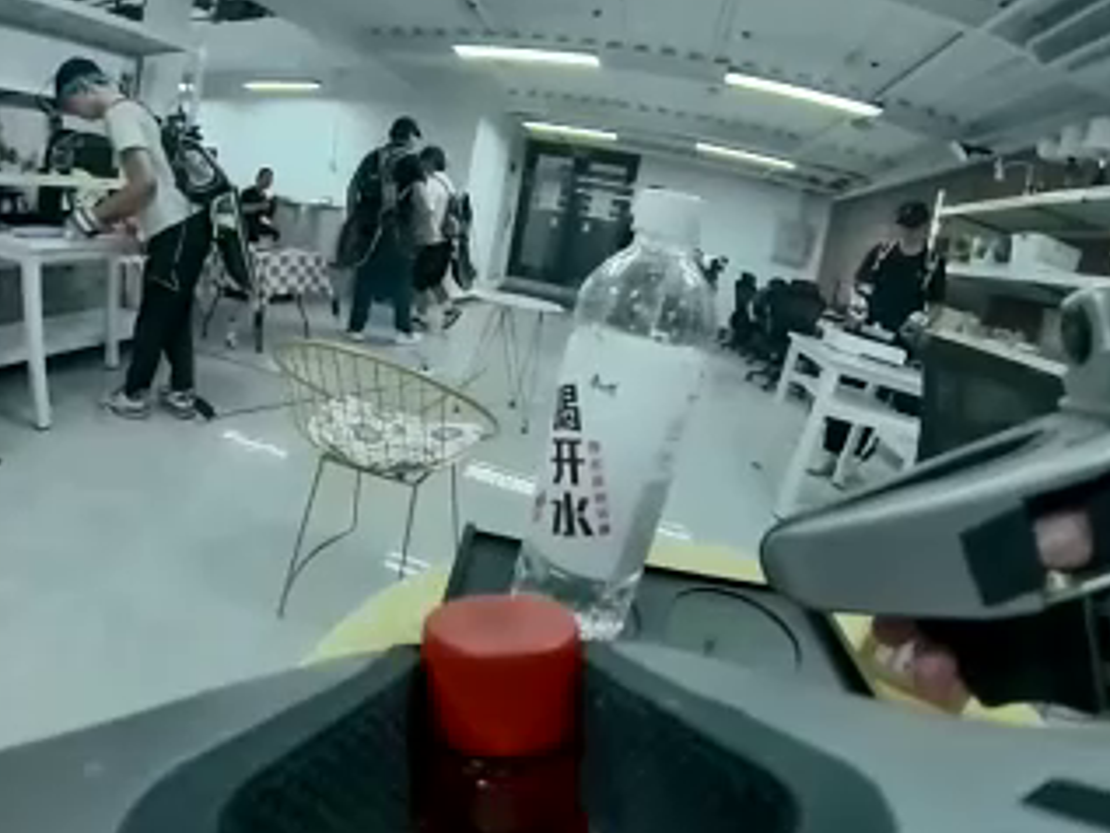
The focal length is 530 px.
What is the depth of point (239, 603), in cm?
130.3
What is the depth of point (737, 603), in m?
0.311
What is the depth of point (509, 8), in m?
3.829
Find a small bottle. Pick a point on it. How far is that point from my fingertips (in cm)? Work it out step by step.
Where the fingertips would meet: pixel (520, 630), depth ≈ 11.0 cm
Small bottle: pixel (635, 358), depth ≈ 20.2 cm
Ahead = object depth - fingertip depth = 20.2 - 11.0 = 9.2 cm
Right of the fingertips ≈ 5.1 cm
Down from the fingertips ≈ -6.5 cm
Distance = sqrt(ahead^2 + right^2 + down^2) = sqrt(9.2^2 + 5.1^2 + (-6.5)^2) = 12.4 cm
